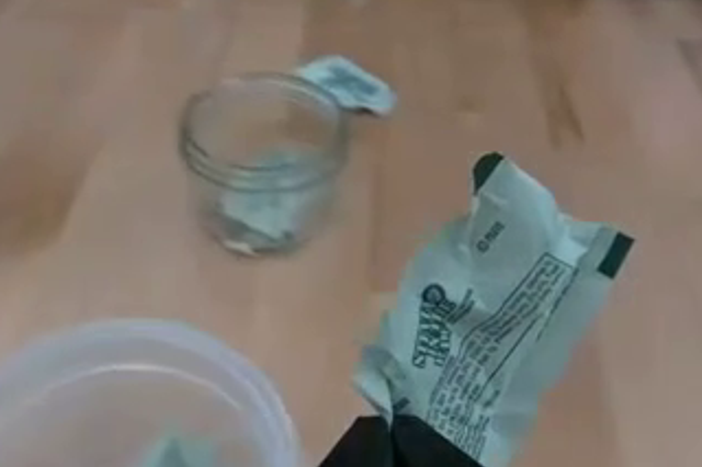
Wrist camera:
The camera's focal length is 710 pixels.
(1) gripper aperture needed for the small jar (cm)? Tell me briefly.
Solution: The estimated width of the small jar is 6.4cm.
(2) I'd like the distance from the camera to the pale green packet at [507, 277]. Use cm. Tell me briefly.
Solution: The distance from the camera to the pale green packet at [507, 277] is 11.3cm.
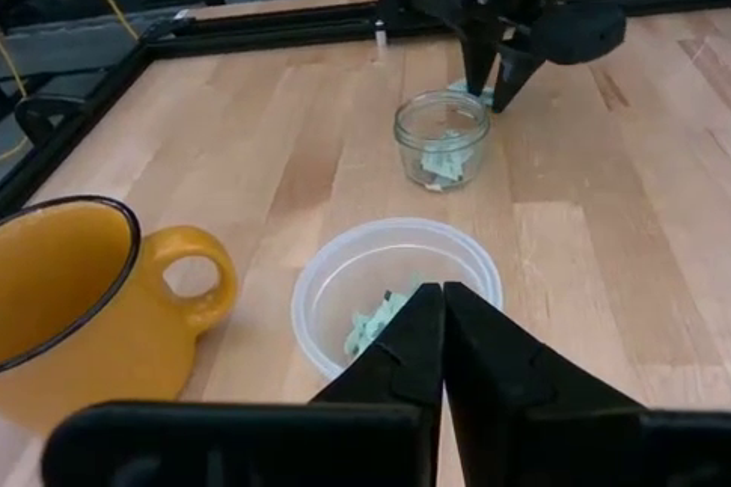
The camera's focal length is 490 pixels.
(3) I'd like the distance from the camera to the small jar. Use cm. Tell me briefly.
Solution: The distance from the camera to the small jar is 38.4cm.
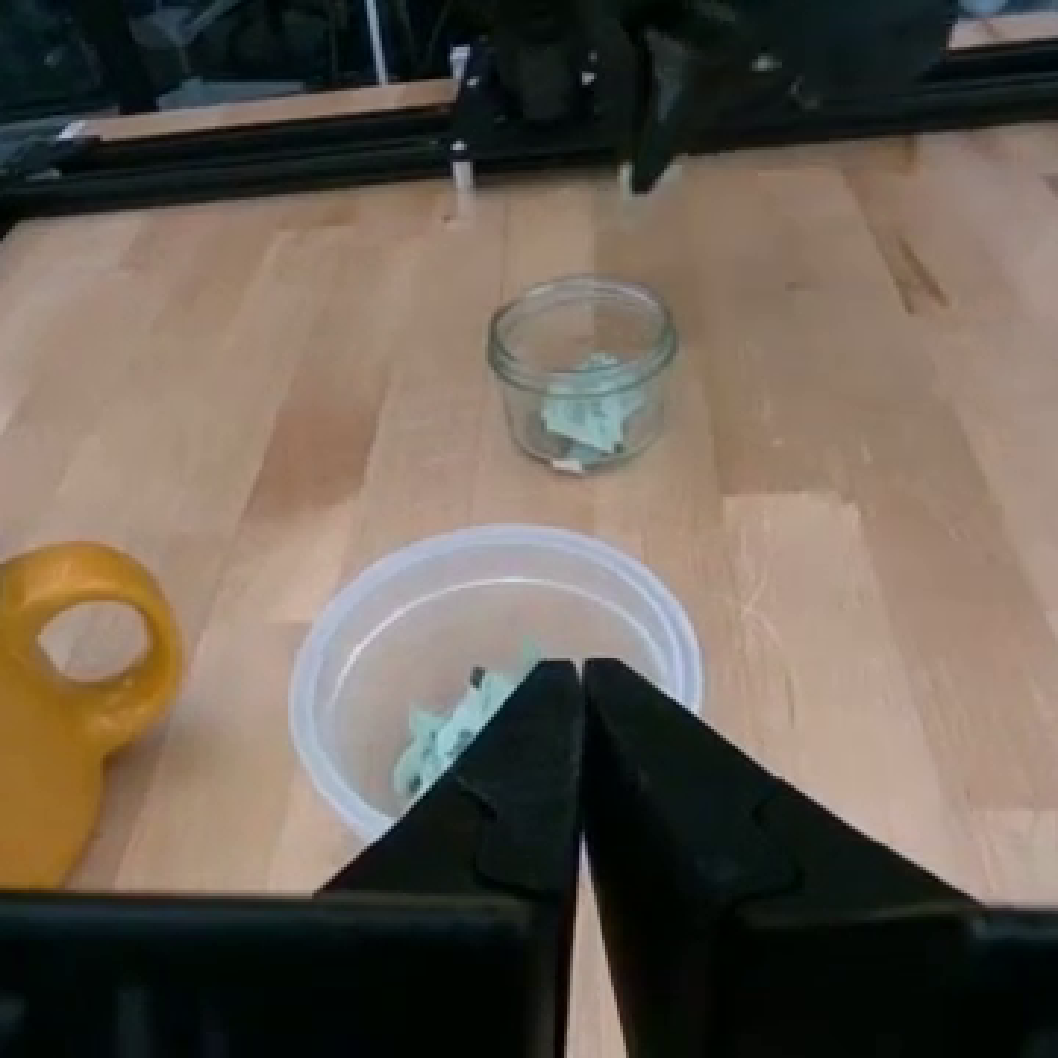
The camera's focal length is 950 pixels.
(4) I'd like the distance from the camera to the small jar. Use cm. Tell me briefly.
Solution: The distance from the camera to the small jar is 37.8cm.
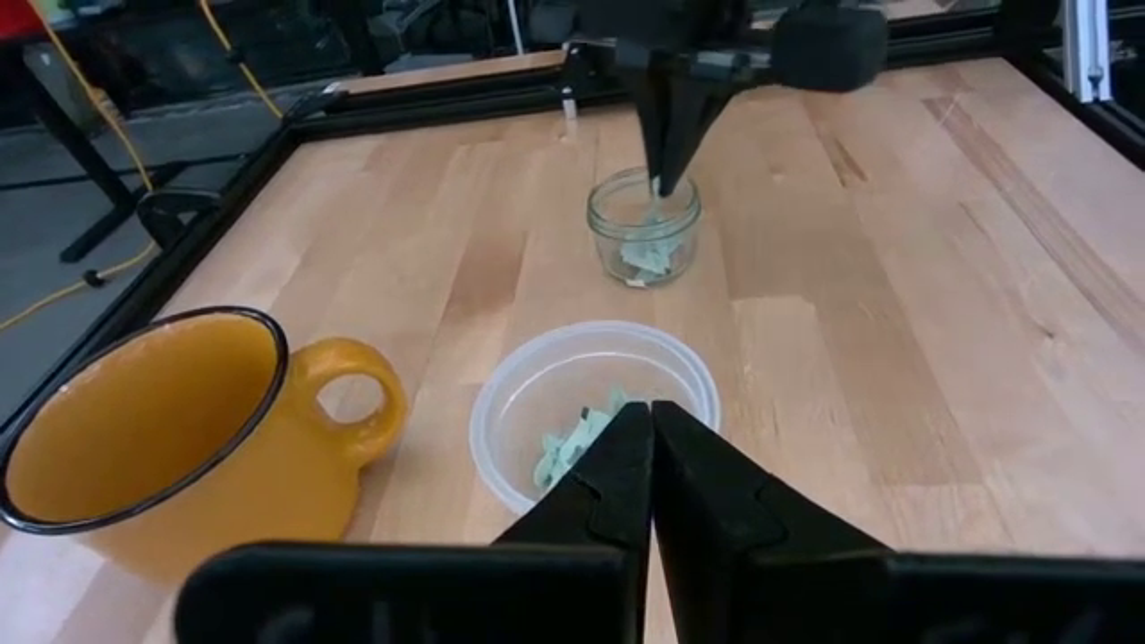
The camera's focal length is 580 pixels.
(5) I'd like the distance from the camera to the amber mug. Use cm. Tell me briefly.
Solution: The distance from the camera to the amber mug is 28.3cm.
